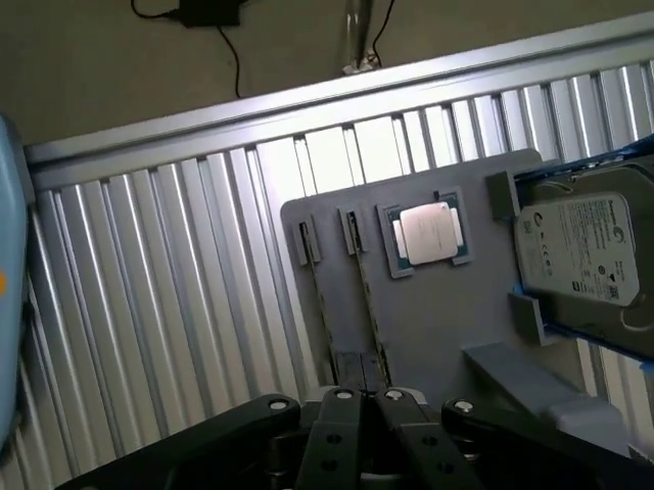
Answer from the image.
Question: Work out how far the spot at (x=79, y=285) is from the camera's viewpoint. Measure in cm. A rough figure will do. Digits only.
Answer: 32

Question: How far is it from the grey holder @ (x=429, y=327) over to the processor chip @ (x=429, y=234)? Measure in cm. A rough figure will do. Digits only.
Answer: 7

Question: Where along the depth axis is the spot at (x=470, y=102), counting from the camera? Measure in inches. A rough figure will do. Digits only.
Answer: 13

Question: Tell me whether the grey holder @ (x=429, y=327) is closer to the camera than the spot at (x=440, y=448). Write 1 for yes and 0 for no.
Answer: 0

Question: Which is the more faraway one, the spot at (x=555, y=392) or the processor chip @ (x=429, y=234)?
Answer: processor chip @ (x=429, y=234)

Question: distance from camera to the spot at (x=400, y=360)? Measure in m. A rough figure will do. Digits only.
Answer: 0.32

